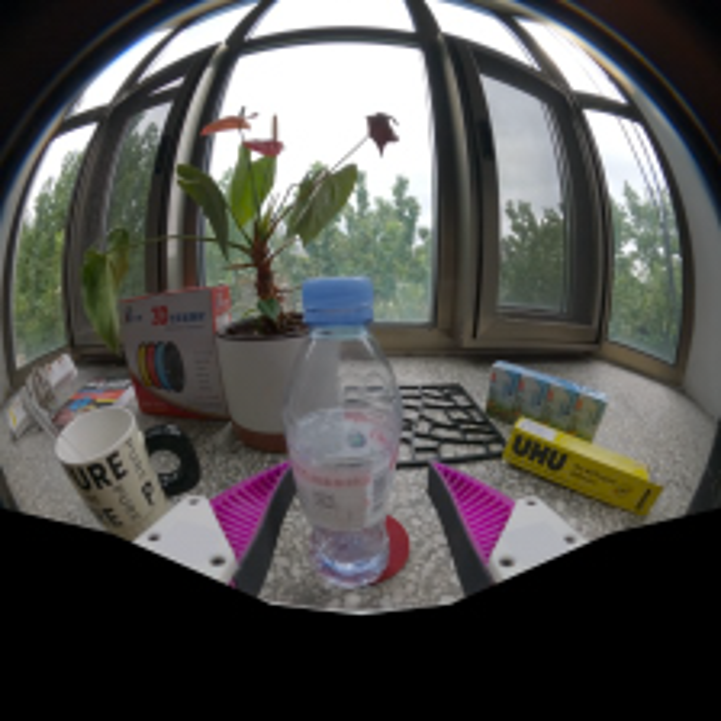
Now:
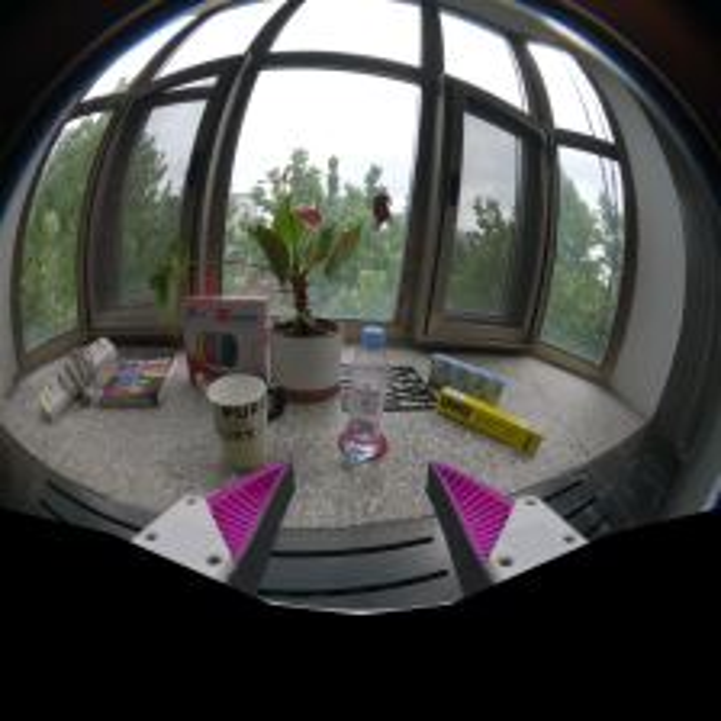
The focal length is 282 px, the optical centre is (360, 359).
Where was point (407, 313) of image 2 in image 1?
[448, 313]
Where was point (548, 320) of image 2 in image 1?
[615, 314]
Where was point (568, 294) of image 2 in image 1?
[631, 283]
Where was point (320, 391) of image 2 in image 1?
hidden
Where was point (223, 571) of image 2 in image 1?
on the gripper
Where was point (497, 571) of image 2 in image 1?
on the gripper
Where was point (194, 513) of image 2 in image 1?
on the gripper
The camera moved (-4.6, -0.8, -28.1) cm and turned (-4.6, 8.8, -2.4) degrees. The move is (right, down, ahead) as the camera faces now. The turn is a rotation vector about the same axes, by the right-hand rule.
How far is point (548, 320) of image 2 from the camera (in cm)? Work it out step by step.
In image 1: (615, 314)
Lens distortion: too large to triangulate
Estimated depth ~ 109.7 cm
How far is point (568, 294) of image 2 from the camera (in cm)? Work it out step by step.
In image 1: (631, 283)
Lens distortion: too large to triangulate
Estimated depth ~ 99.3 cm
